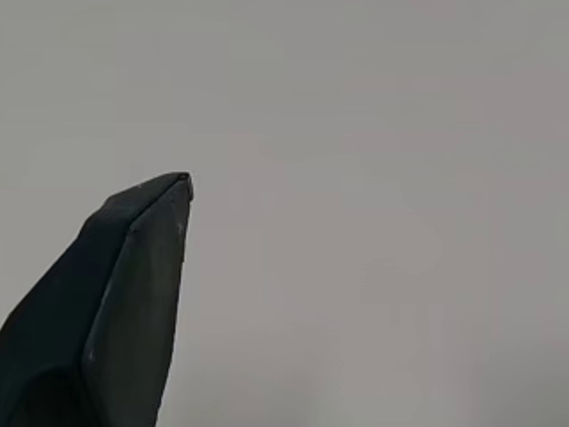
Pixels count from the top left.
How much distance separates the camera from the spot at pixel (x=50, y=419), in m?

0.079 m

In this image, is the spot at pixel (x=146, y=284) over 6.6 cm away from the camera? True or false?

true

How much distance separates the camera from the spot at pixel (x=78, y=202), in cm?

25.7 cm

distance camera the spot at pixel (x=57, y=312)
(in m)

0.084 m

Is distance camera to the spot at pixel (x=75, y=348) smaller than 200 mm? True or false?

true

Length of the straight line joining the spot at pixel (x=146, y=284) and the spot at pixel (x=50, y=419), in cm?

2.6 cm

